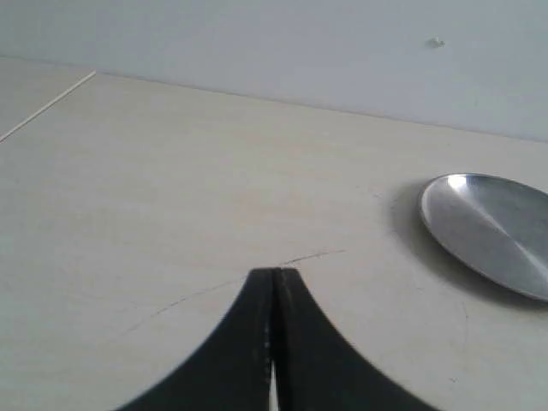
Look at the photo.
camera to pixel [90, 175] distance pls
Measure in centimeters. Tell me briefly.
The distance from the camera to pixel [90, 175] is 45.9 cm.
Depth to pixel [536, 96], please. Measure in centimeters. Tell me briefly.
The range from the camera to pixel [536, 96] is 63.0 cm.
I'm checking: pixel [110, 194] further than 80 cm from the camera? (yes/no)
No.
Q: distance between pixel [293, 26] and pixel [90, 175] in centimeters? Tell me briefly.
The distance from pixel [293, 26] to pixel [90, 175] is 35.0 cm.
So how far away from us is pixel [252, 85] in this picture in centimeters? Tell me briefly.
Pixel [252, 85] has a depth from the camera of 67.4 cm.
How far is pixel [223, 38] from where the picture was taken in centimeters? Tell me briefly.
The z-distance from the camera to pixel [223, 38] is 63.4 cm.
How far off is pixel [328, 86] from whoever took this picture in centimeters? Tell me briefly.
Seen from the camera, pixel [328, 86] lies at a depth of 66.0 cm.
